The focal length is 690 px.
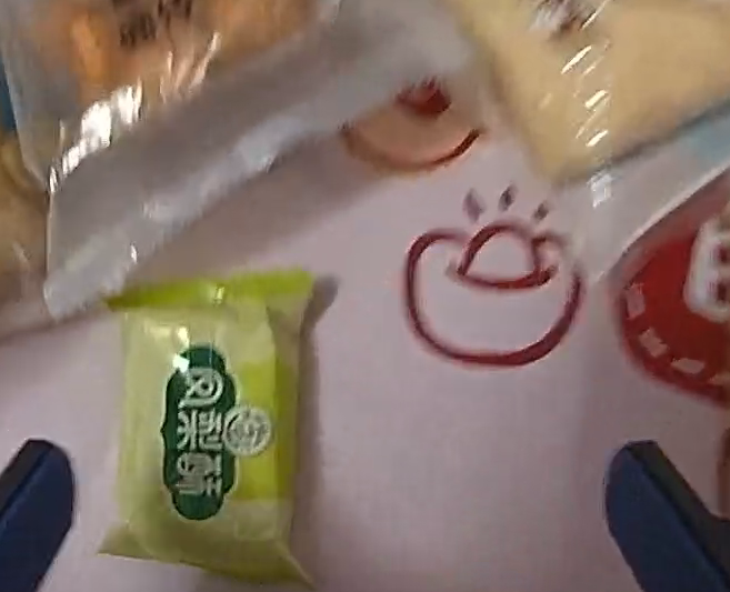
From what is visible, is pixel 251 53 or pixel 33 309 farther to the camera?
pixel 33 309

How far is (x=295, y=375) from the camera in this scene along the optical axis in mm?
150

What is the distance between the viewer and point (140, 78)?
0.13m

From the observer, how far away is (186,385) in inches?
5.57

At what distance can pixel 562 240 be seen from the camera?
0.17 m

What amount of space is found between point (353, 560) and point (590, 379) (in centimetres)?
7.0

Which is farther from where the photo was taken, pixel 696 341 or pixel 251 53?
pixel 696 341

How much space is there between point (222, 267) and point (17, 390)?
6.5cm

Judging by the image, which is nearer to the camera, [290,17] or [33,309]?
[290,17]

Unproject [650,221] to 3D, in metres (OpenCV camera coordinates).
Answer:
(0.068, -0.017, 0.152)

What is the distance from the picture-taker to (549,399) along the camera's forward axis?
15.6cm

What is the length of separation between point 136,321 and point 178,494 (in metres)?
0.04

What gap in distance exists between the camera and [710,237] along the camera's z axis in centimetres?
16.6

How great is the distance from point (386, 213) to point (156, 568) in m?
0.10

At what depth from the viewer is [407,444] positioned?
0.15 meters

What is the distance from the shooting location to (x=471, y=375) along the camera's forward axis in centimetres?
15.8

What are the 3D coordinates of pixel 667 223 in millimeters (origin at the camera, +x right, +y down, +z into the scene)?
(81, -18, 168)

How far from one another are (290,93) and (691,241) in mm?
110

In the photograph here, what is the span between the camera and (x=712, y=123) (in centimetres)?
15.7

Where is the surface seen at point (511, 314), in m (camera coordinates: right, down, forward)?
(0.036, 0.005, 0.163)
